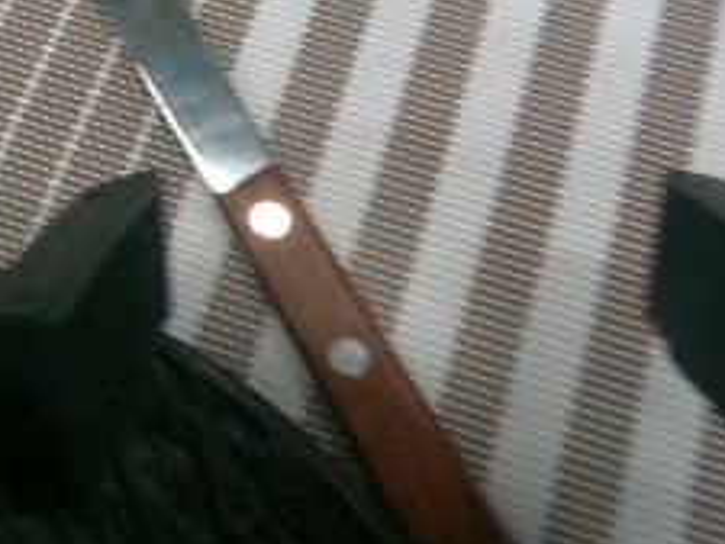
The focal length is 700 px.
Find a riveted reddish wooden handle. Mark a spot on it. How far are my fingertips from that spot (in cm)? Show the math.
Where the fingertips would meet: pixel (398, 227), depth ≈ 11.2 cm
Riveted reddish wooden handle: pixel (407, 455), depth ≈ 11.2 cm
Forward = object depth - fingertip depth = 11.2 - 11.2 = 0.0 cm
Right of the fingertips ≈ 0.2 cm
Down from the fingertips ≈ 3.7 cm
Distance = sqrt(forward^2 + right^2 + down^2) = sqrt(0.0^2 + 0.2^2 + 3.7^2) = 3.7 cm
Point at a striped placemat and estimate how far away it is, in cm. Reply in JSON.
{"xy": [497, 53], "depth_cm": 13.9}
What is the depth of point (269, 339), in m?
0.13
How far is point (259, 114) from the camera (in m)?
0.14
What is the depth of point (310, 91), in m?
0.14
